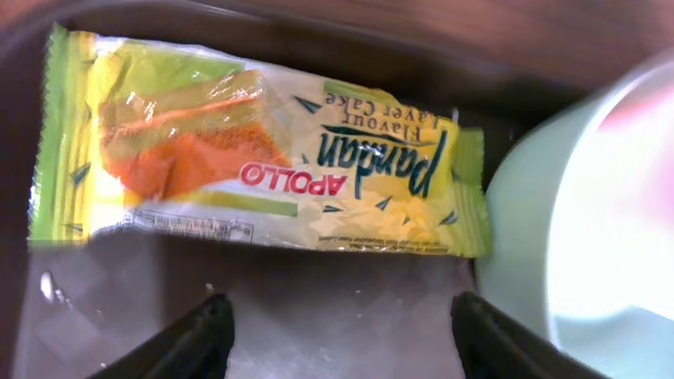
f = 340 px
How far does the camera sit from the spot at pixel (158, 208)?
Its depth is about 0.091 m.
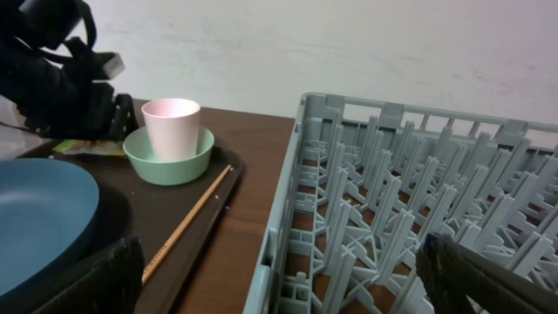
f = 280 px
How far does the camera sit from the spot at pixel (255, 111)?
Its depth is about 0.617 m.
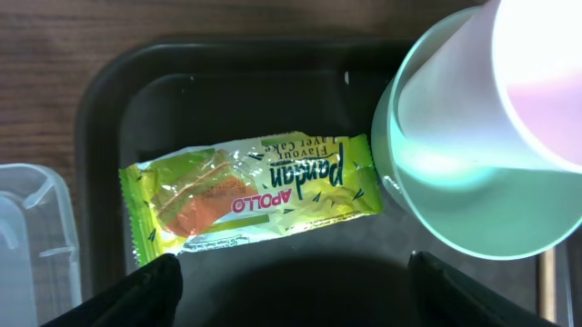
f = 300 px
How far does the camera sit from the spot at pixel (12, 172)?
Its depth is about 0.146 m.
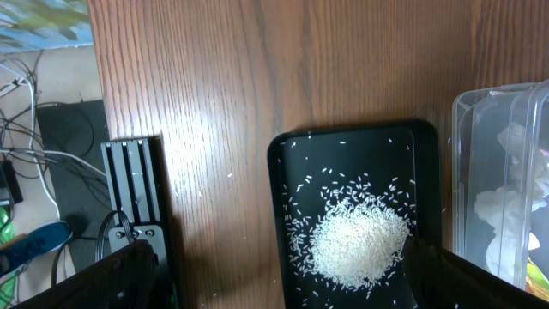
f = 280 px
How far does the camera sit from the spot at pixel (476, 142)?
Its depth is about 0.327 m.
